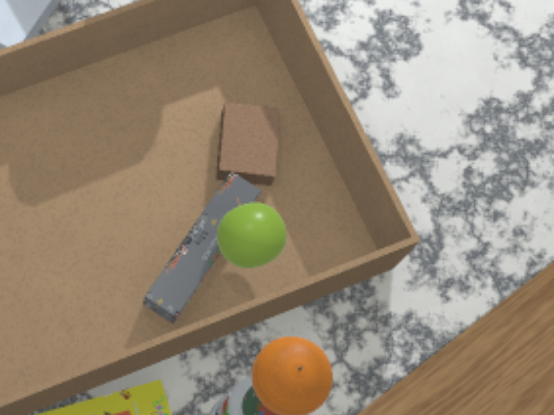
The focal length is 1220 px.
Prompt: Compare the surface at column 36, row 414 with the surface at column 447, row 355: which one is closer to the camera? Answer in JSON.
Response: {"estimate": "surface at column 36, row 414"}

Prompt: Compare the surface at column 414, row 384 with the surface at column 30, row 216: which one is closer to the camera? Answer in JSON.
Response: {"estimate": "surface at column 30, row 216"}

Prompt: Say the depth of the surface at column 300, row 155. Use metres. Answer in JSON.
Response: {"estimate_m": 1.58}

